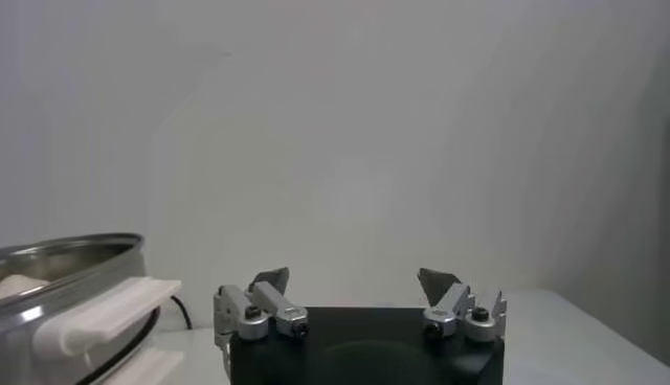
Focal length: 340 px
- How far away from the viewer does the spot at pixel (240, 114) sit (mm)? Return JSON.
- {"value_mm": 567}
- What's the distance from my viewpoint to the spot at pixel (247, 139) (mm)? Return JSON.
- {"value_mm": 573}
- At what distance from the camera does the spot at pixel (583, 43) appear (mm)? Return JSON.
- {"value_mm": 551}
- what's the real distance the spot at pixel (599, 196) to the spot at pixel (513, 159)
Answer in mm. Return JSON.
- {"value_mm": 170}
- The spot at pixel (188, 161) to the spot at pixel (240, 114), how far (mm)? Return JSON.
- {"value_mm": 121}
